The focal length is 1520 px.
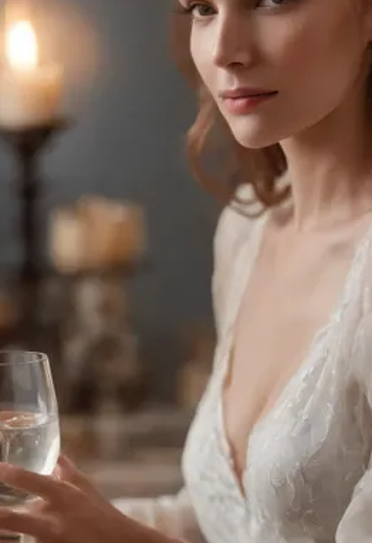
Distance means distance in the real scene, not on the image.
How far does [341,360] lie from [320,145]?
11.4 inches

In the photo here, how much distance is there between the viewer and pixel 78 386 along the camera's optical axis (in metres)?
3.54

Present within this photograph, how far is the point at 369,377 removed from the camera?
59.1 inches

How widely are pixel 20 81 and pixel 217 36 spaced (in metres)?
1.44

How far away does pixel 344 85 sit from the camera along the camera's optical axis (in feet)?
5.34

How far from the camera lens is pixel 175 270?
4149 mm

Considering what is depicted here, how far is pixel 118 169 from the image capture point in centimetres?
420

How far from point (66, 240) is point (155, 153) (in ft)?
2.49

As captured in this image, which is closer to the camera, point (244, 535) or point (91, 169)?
point (244, 535)

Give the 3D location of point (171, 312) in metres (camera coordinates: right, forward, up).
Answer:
(-0.04, 4.16, -0.11)

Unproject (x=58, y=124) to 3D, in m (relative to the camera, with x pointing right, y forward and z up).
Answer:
(-0.25, 2.99, 0.29)

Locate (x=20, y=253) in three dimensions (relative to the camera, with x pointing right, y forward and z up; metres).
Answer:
(-0.46, 4.19, 0.05)

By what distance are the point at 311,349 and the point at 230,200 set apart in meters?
0.46

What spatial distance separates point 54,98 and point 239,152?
3.51 ft

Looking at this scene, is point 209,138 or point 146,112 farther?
point 146,112

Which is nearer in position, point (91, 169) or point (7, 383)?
point (7, 383)

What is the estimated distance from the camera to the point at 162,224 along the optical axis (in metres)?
4.16

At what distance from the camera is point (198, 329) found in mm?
4032

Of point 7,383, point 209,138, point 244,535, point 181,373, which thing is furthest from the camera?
point 181,373

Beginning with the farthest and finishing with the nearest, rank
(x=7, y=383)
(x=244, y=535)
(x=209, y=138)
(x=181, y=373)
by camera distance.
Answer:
(x=181, y=373)
(x=209, y=138)
(x=244, y=535)
(x=7, y=383)

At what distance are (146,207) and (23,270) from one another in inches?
44.8

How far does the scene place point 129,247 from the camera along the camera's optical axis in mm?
3475

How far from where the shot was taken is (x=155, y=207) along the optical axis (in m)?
4.17
